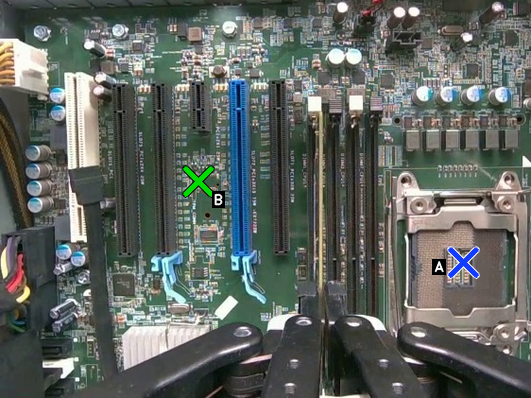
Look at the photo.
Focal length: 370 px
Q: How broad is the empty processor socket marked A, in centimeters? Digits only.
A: 4.9
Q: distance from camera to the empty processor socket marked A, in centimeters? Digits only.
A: 20.0
